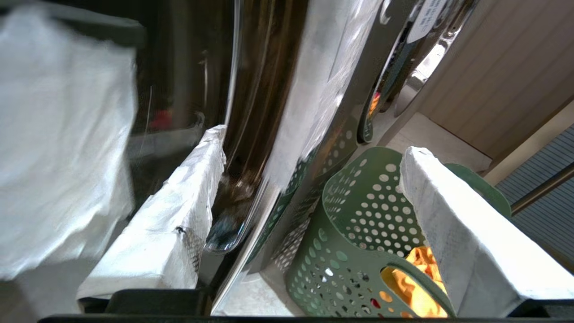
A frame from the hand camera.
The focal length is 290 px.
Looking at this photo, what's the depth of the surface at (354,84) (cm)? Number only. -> 30.0
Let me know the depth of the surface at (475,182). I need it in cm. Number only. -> 47.7
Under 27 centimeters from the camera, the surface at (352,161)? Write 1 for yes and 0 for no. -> 0
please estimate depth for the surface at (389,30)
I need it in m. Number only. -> 0.268
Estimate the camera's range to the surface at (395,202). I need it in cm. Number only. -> 59.3
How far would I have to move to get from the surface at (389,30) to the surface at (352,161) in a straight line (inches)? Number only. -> 10.4
